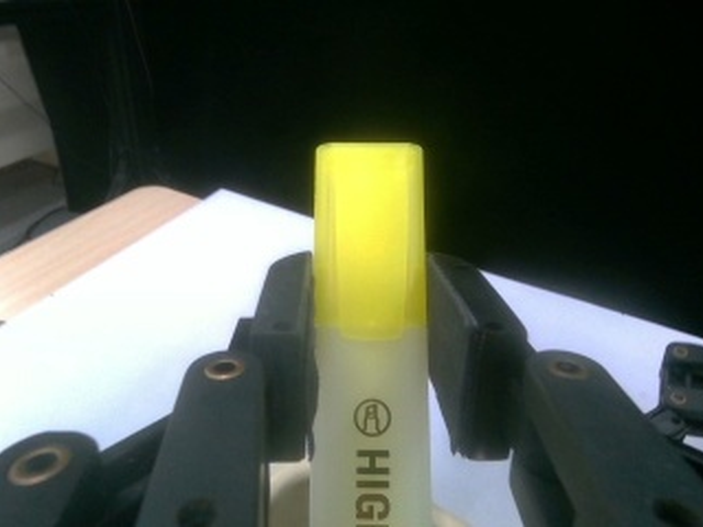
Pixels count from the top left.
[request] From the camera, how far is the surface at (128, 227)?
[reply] 0.442 m
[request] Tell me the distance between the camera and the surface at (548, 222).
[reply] 0.701 m
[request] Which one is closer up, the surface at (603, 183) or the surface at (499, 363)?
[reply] The surface at (499, 363)
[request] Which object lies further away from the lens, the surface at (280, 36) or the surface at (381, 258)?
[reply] The surface at (280, 36)
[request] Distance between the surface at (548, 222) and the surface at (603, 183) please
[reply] 0.089 m
